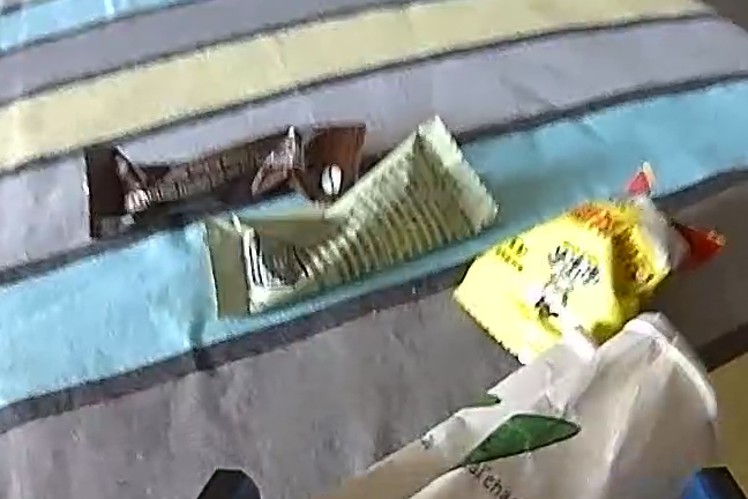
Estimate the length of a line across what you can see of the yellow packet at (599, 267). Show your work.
True size ≈ 5.2 cm
Opposite edges: (479, 326), (674, 232)
Apparent size = √((674 - 479)² + (326 - 232)²) = 216 px
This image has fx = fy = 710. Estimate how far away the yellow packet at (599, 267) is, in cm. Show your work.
Depth = focal length × true size / apparent size = 710 × 5.2 / 216 = 17.1 cm
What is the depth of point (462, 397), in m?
0.160
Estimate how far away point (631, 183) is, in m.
0.213
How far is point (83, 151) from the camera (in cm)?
21.3
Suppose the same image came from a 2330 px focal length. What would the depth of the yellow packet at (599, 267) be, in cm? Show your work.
Depth = focal length × true size / apparent size = 2330 × 5.2 / 216 = 56.1 cm
